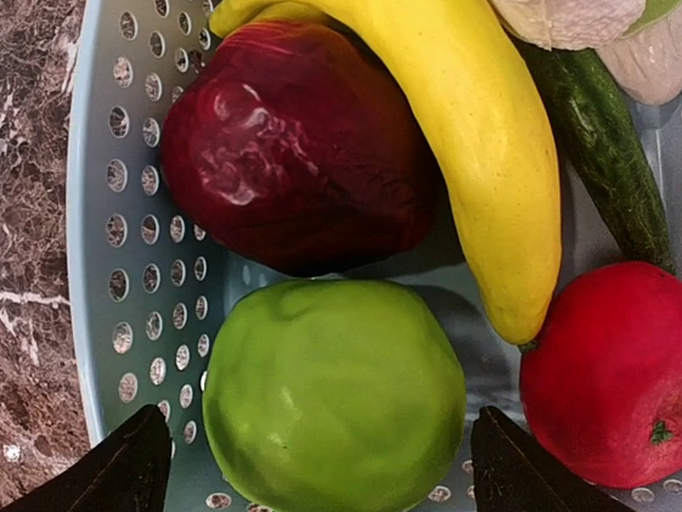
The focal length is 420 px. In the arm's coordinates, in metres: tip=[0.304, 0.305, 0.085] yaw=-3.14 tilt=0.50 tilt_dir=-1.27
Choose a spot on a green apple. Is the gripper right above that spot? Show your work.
Green apple: pixel (334, 392)
Spot straight below the gripper: (320, 433)
Offset right in the picture: about 0.004 m
Offset up in the picture: about 0.013 m
Picture right, in the arm's axes = (cos(yaw), sin(yaw)) = (cos(-3.14), sin(-3.14)) = (-1.000, -0.002)
Picture up, in the arm's axes = (-sin(yaw), cos(yaw)) = (0.002, -1.000)
Move = offset right * picture right + offset up * picture up = 0.004 * (-1.000, -0.002) + 0.013 * (0.002, -1.000) = (-0.004, -0.013) m
Target = tip + move = (0.304, 0.305) + (-0.004, -0.013) = (0.300, 0.292) m
Distance to move = sqrt((-0.004)^2 + (-0.013)^2) = 0.014 m
Lined up (within 0.02 m)? 0.014 < 0.02, so yes
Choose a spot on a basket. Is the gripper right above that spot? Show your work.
Basket: pixel (124, 172)
Spot straight below the gripper: (320, 433)
Offset right in the picture: about -0.055 m
Offset up in the picture: about 0.066 m
Picture right, in the arm's axes = (cos(yaw), sin(yaw)) = (cos(-3.14), sin(-3.14)) = (-1.000, -0.002)
Picture up, in the arm's axes = (-sin(yaw), cos(yaw)) = (0.002, -1.000)
Move = offset right * picture right + offset up * picture up = -0.055 * (-1.000, -0.002) + 0.066 * (0.002, -1.000) = (0.055, -0.066) m
Target = tip + move = (0.304, 0.305) + (0.055, -0.066) = (0.359, 0.239) m
Distance to move = sqrt(0.055^2 + (-0.066)^2) = 0.086 m
Lined up (within 0.02 m)? 0.086 >= 0.02, so no
